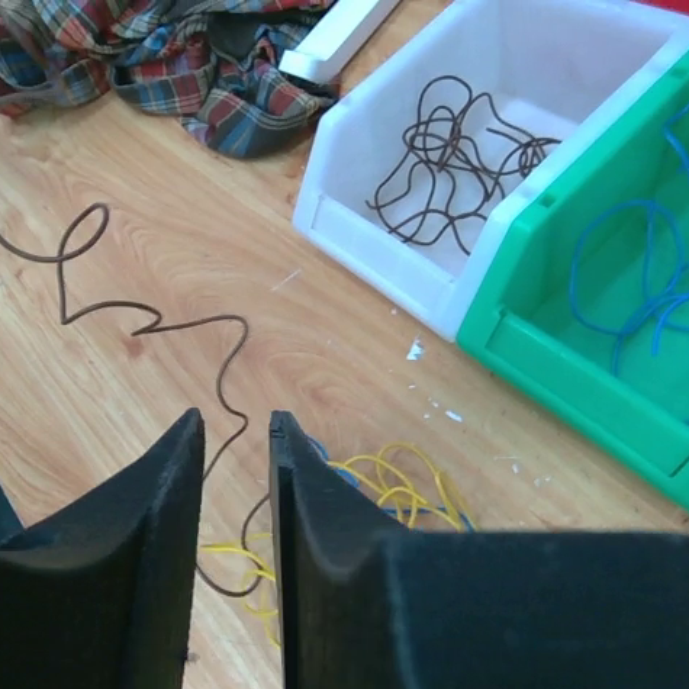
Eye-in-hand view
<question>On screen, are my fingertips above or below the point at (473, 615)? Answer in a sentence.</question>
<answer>The fingertips appear above the point at (473, 615) in the 2D image.</answer>
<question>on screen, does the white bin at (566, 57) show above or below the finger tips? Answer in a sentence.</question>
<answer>In the shot, the white bin at (566, 57) is above the finger tips.</answer>
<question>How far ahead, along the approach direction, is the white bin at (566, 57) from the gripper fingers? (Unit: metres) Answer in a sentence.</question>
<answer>Measured along the approach axis, the fingertips are short of the white bin at (566, 57) by 0.264 metres.</answer>
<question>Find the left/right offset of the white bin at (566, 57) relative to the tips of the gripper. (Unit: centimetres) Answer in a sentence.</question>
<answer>Laterally, the white bin at (566, 57) lies away from the gripper tips by 17.3 centimetres to the right.</answer>
